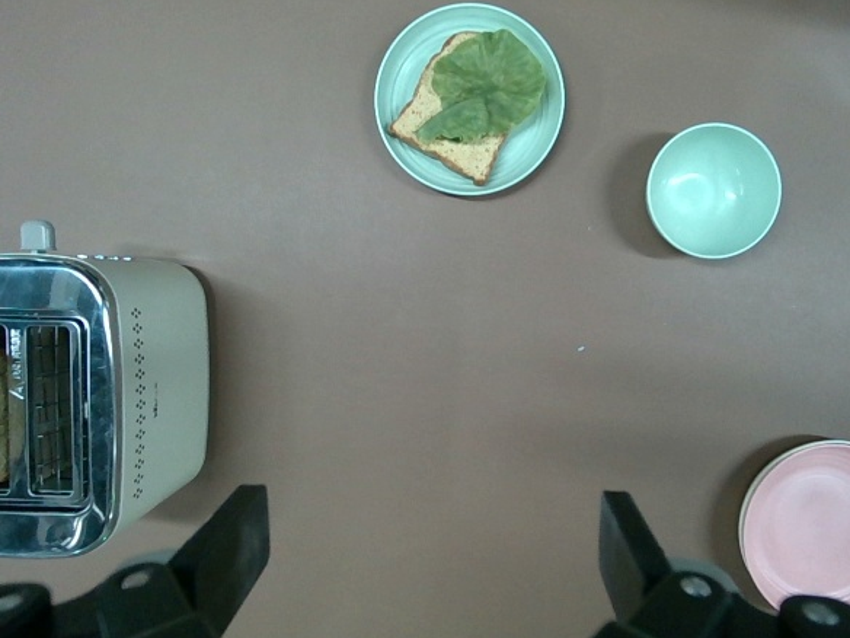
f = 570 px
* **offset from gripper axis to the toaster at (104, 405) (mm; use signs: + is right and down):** -288, 43
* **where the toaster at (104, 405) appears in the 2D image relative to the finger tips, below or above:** above
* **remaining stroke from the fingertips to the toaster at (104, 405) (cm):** 28.8
